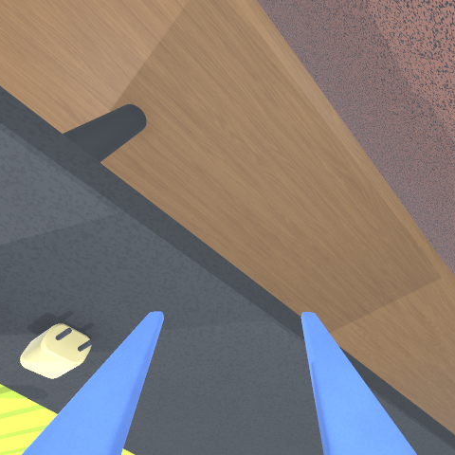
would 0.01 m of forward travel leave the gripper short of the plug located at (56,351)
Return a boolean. True
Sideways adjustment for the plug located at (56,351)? Left by 0.140 m
